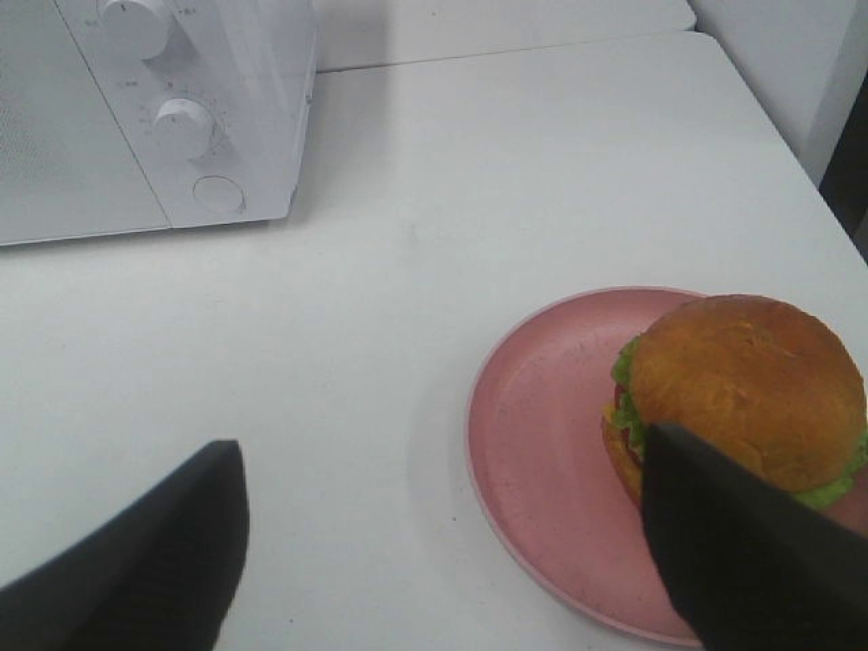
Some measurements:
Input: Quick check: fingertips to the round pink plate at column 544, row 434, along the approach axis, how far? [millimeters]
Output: 251 millimeters from the fingertips.
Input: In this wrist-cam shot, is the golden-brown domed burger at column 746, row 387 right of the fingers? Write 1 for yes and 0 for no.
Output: 1
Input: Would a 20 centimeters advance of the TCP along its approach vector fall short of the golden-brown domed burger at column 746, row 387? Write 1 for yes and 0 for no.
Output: 0
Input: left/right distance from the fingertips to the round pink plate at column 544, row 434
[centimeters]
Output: 6.6 centimeters right to line up with the round pink plate at column 544, row 434.
